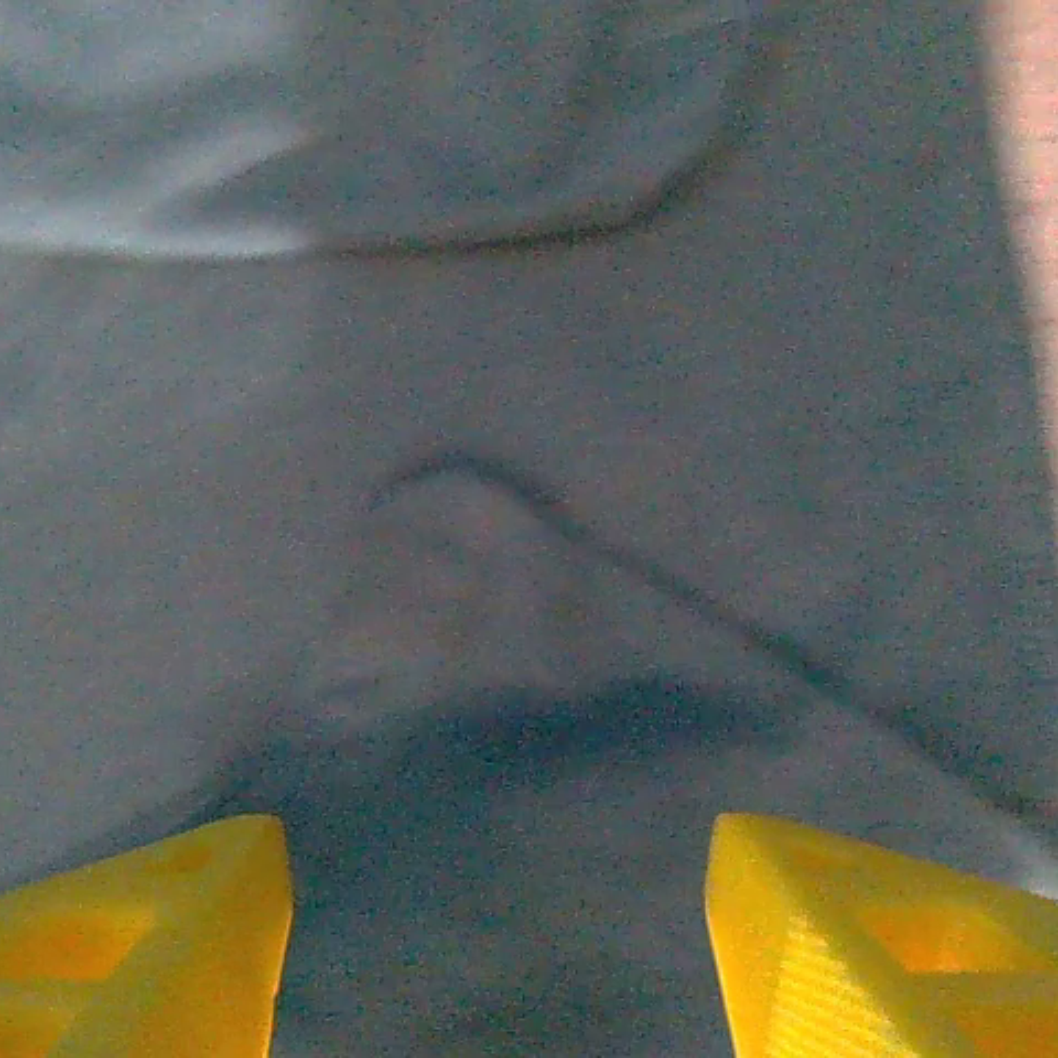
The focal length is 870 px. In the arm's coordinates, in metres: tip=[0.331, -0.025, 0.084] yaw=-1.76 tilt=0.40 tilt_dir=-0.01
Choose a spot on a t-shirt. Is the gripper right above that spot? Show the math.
T-shirt: pixel (437, 618)
Going straight down, the gripper lands at: (524, 693)
Offset right in the picture ≈ -0.016 m
Offset up in the picture ≈ 0.015 m
Picture right, in the arm's axes = (cos(yaw), sin(yaw)) = (cos(-1.76), sin(-1.76)) = (-0.188, -0.982)
Picture up, in the arm's axes = (-sin(yaw), cos(yaw)) = (0.982, -0.188)
Move = offset right * picture right + offset up * picture up = -0.016 * (-0.188, -0.982) + 0.015 * (0.982, -0.188) = (0.018, 0.013) m
New position = tip + move = (0.331, -0.025) + (0.018, 0.013) = (0.349, -0.012) m
Length of the move = sqrt(0.018^2 + 0.013^2) = 0.022 m
Lined up (within 0.02 m)? 0.022 >= 0.02, so no
